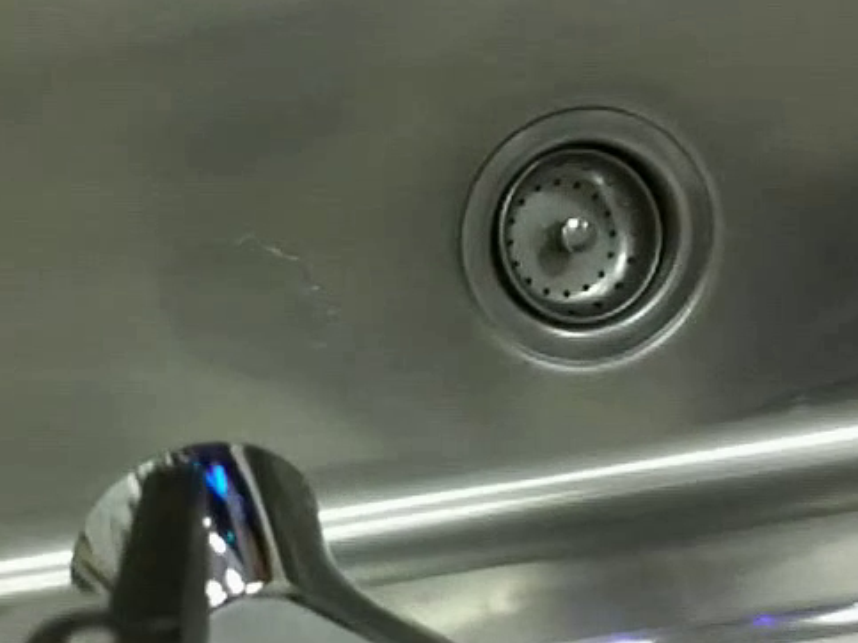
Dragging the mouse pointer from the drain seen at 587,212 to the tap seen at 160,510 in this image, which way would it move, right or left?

Left

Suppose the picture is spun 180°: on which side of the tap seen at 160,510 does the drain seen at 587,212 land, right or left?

Left

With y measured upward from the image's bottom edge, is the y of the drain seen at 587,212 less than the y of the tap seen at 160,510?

No

